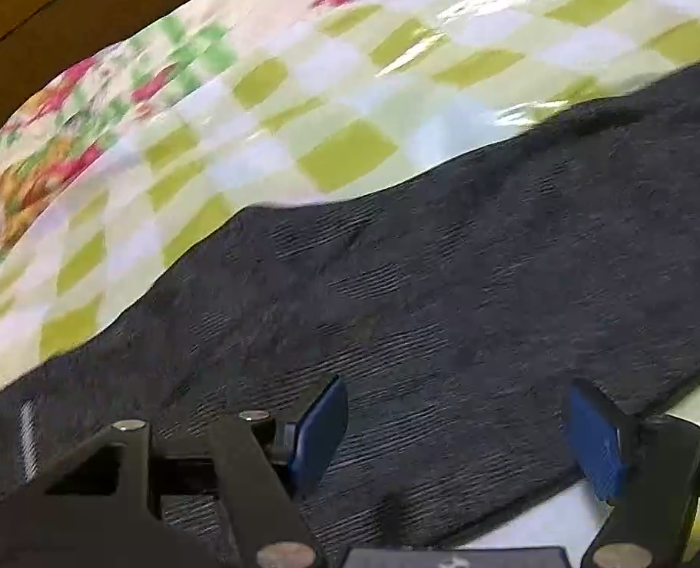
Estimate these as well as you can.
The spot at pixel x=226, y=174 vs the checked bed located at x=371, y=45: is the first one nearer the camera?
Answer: yep
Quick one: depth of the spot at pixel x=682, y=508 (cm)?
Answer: around 6.6 centimeters
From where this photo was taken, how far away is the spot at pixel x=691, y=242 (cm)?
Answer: around 20.2 centimeters
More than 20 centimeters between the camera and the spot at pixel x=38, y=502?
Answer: nope
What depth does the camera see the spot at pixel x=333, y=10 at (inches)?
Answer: around 23.0 inches
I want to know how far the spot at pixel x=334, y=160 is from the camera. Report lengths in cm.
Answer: around 36.7 centimeters
